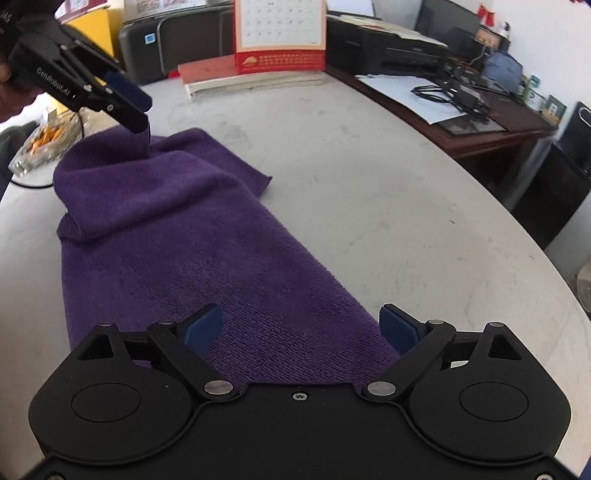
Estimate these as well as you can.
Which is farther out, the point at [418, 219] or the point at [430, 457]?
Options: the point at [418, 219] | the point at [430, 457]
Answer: the point at [418, 219]
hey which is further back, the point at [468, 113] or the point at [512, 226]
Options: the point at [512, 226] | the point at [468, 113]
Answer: the point at [468, 113]
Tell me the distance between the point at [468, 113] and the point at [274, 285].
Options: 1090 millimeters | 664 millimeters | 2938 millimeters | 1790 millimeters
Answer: 664 millimeters
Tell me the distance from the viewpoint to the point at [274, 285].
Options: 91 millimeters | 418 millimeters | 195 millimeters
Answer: 195 millimeters
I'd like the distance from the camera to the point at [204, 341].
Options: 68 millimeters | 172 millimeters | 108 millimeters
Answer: 108 millimeters
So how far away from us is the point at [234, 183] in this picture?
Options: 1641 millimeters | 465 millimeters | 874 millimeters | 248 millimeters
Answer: 248 millimeters
